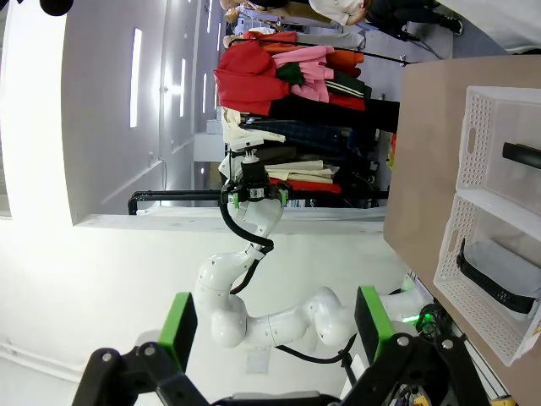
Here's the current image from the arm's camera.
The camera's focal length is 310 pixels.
the depth at point (314, 165)?
a: 2.01 metres
b: 3.08 metres
a

Guess how far point (319, 171) is from the lens.
a: 2.03 metres
b: 0.99 metres
a

Report the depth value at point (426, 334).
a: 0.86 metres
b: 0.40 metres
c: 1.86 metres
a

Say how far point (54, 82) is from point (115, 138).
a: 2.02 metres
b: 1.06 metres
c: 3.86 metres
d: 7.37 metres
b

